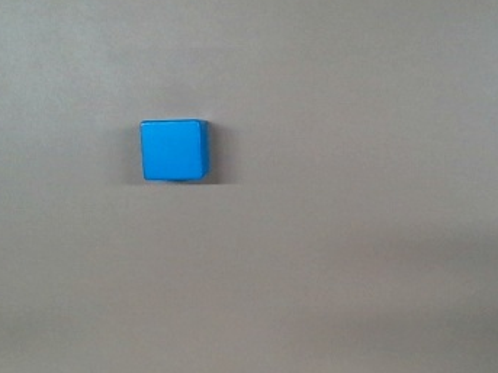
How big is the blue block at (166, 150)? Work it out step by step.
Physical span ≈ 5.5 cm
Edges: (141, 150), (208, 150)
Span in pixels = 208 - 141 = 67 px
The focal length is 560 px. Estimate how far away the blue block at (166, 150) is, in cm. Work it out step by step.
Depth = focal length × physical span / span in pixels = 560 × 5.5 / 67 = 46.0 cm
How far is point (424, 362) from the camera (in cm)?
55.1
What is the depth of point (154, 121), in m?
0.46
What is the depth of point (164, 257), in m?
0.54
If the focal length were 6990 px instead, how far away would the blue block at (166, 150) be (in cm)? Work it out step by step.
Depth = focal length × physical span / span in pixels = 6990 × 5.5 / 67 = 573.8 cm
